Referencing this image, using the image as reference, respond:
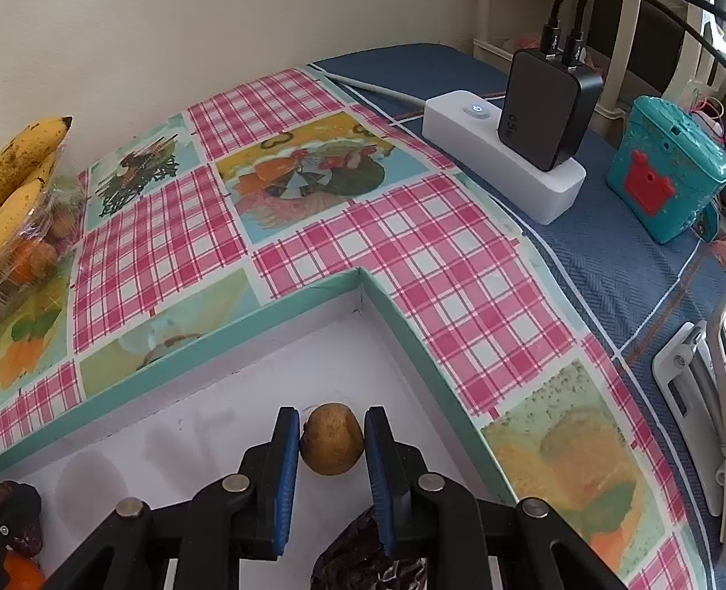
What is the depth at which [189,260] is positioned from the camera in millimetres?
177

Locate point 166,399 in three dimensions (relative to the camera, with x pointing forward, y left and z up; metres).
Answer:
(0.136, 0.090, -0.047)

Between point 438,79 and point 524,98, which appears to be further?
point 438,79

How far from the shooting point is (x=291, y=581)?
0.327 ft

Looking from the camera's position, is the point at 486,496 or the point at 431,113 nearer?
the point at 486,496

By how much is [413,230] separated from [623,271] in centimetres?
13.6

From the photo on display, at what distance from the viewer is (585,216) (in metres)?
0.195

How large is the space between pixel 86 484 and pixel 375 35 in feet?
1.636

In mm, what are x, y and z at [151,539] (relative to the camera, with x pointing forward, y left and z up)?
(51, 45, -53)

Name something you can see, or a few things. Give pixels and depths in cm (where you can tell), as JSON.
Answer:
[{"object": "blue cloth", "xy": [630, 274]}, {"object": "plain cream wall", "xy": [171, 24]}, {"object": "brown kiwi", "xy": [332, 438], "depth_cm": 10.8}, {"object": "wrinkled avocado", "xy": [366, 585], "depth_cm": 7.7}]

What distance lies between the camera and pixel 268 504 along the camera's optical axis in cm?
6.6

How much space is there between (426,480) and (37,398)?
0.224 meters

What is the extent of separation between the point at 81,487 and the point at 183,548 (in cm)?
13.9

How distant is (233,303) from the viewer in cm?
16.3

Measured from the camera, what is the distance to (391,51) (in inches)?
13.65

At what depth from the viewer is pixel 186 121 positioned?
280mm

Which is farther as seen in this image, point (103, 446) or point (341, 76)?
point (341, 76)

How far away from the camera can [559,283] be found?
16.7 centimetres
